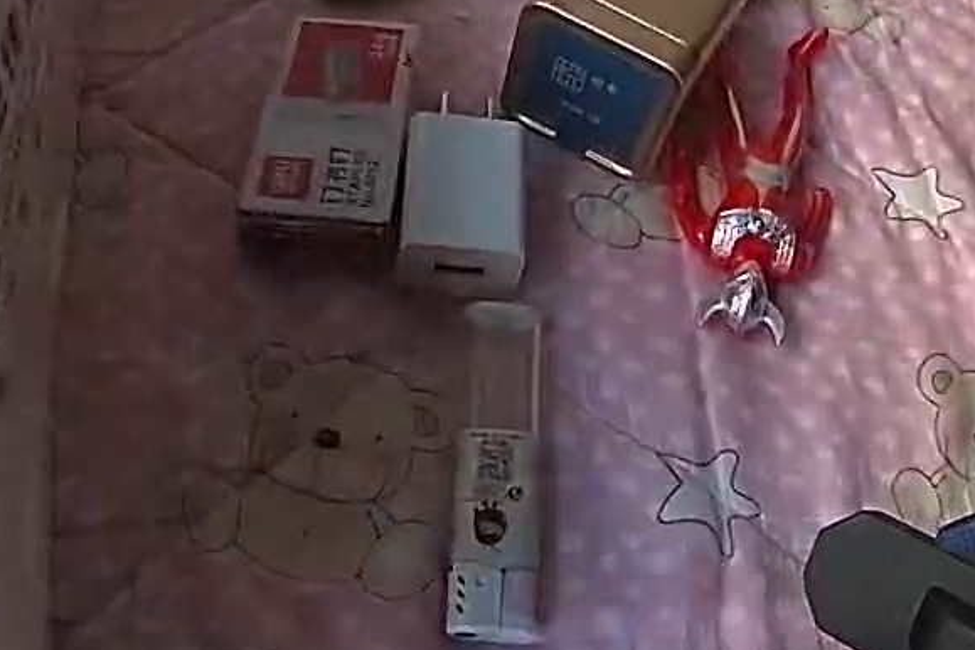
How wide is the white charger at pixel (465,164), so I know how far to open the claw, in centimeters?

2.9 cm.

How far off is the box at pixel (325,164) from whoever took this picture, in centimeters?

24.6 cm.

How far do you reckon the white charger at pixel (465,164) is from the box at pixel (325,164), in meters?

0.035 m.

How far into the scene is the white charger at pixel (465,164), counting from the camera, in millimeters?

251 mm.

